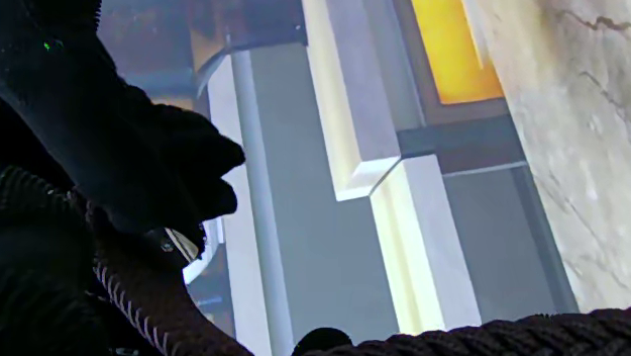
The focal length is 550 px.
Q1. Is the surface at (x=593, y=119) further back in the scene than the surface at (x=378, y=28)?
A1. Nope

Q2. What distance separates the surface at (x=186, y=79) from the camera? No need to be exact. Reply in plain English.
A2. The estimated depth of the surface at (x=186, y=79) from the camera is 567 mm.

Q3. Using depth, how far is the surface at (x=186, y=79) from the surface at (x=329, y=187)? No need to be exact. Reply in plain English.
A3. Measured in 3D, the distance from the surface at (x=186, y=79) to the surface at (x=329, y=187) is 183 mm.

